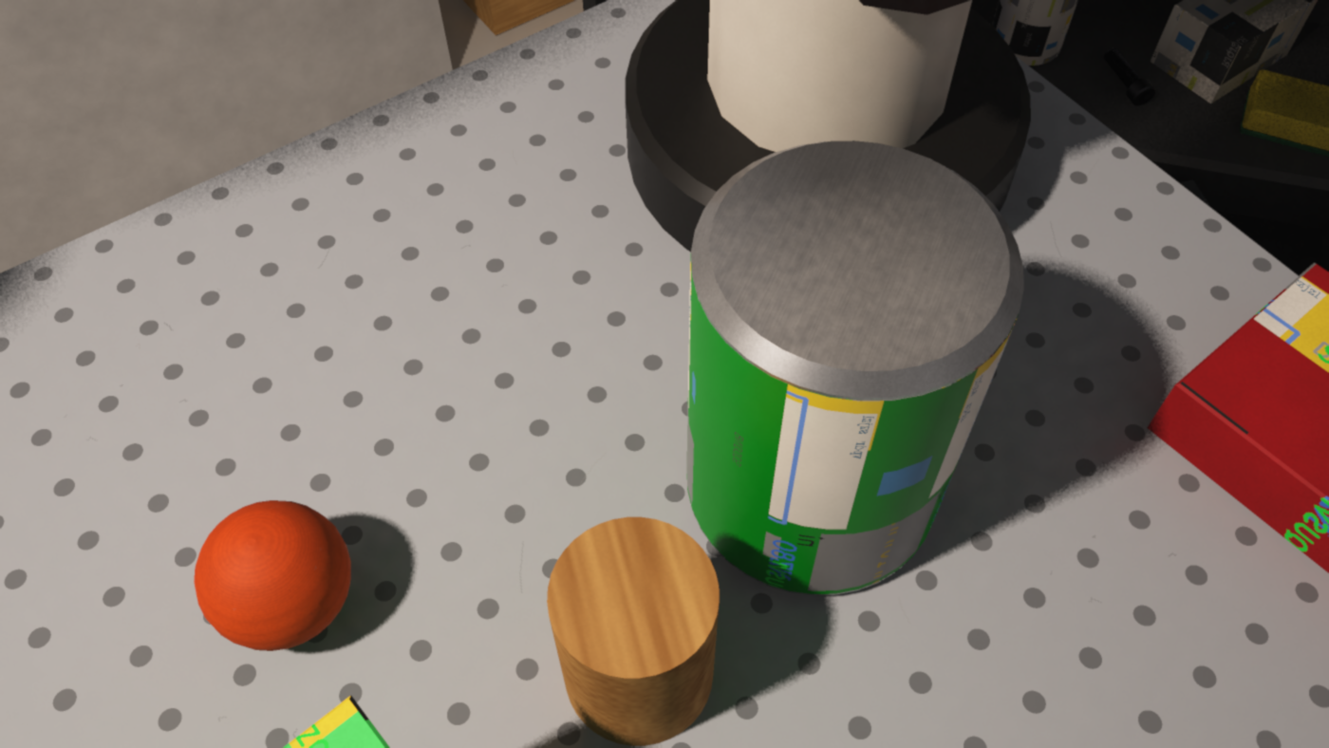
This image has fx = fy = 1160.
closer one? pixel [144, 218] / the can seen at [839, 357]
The can seen at [839, 357]

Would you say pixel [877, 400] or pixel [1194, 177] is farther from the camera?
Pixel [1194, 177]

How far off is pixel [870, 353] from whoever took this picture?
24.0 centimeters

